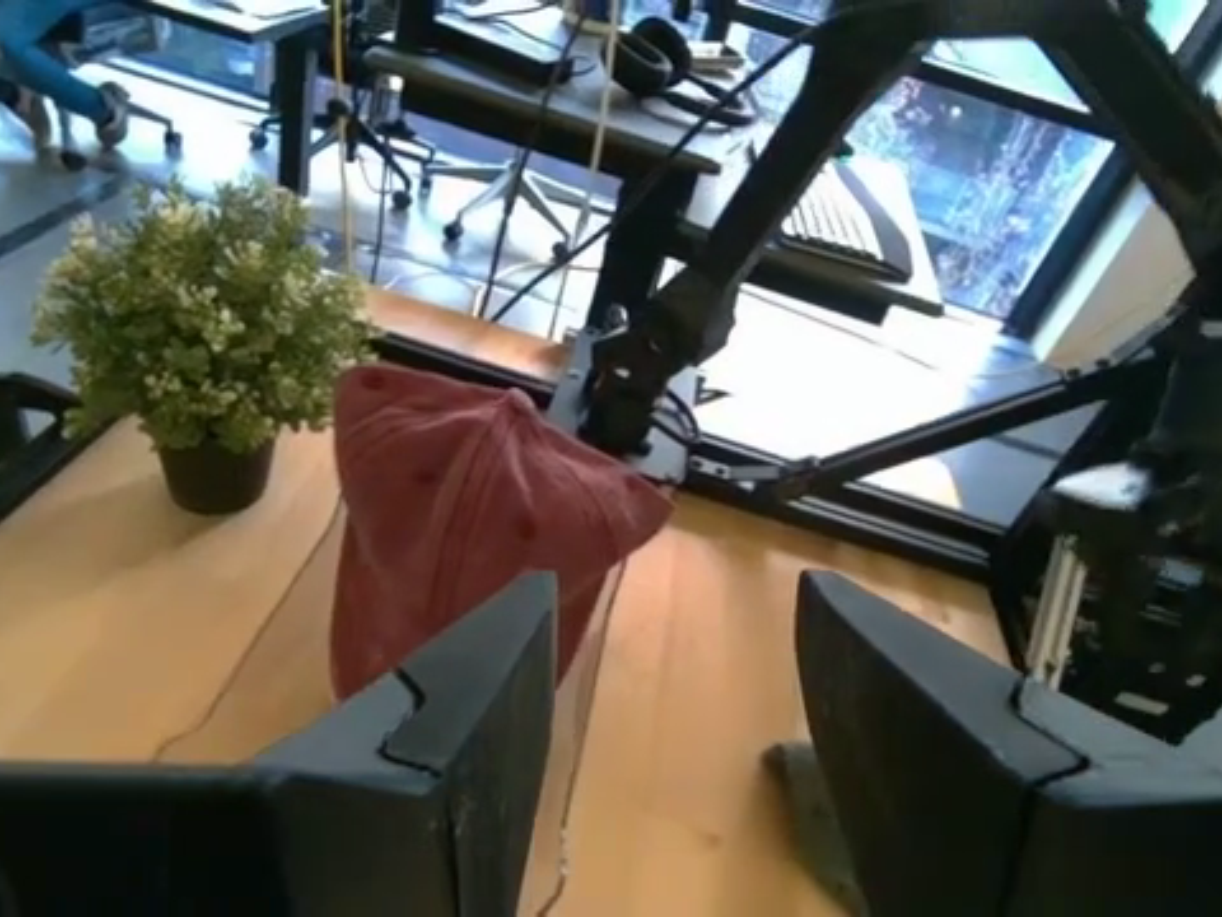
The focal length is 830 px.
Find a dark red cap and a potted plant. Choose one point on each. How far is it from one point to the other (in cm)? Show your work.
Dark red cap: at (462, 520), depth ~ 40.1 cm
Potted plant: at (207, 317), depth ~ 43.6 cm
Offset across the image ~ 17.6 cm
Depth offset = 43.6 - 40.1 = 3.5 cm
Total distance = sqrt(offset across the image**2 + depth offset**2) = sqrt(17.6**2 + 3.5**2) = 17.9 cm
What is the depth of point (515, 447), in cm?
40.9
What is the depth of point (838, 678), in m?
0.090
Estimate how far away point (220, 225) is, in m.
0.460
